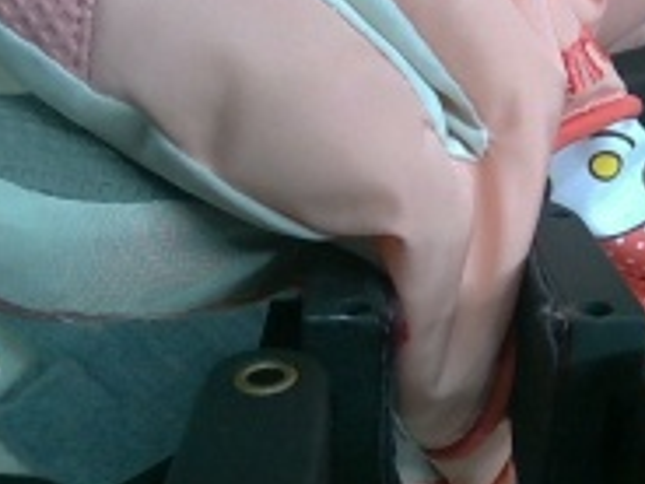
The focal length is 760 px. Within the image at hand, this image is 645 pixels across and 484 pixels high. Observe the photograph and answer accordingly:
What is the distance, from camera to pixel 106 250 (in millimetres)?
79

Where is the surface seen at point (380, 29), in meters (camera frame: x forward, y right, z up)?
(0.078, 0.006, 0.022)

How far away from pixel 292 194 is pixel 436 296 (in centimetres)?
1.9

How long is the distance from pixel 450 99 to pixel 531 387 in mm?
32

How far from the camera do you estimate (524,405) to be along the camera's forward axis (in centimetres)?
8.3

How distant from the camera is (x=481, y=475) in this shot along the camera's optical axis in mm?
92

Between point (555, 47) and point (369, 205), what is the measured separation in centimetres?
3.2

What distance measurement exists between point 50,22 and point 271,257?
0.034 metres

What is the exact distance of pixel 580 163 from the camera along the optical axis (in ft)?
0.296

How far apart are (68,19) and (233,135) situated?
0.059 feet

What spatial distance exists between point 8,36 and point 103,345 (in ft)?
0.605

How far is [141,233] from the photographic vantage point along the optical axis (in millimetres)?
80

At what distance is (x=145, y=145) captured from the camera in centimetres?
7.7

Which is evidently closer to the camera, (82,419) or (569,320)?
(569,320)

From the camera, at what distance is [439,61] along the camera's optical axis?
0.263 feet

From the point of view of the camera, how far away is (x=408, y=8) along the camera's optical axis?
78 millimetres

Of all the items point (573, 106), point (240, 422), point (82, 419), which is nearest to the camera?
point (240, 422)

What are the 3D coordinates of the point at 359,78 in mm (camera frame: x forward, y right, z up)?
(76, 4, 16)

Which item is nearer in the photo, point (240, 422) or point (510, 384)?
point (240, 422)

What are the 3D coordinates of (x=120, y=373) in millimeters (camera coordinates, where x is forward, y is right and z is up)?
(241, -62, -41)

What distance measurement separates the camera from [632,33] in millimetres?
98

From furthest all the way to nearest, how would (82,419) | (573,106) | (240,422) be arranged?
(82,419) > (573,106) > (240,422)
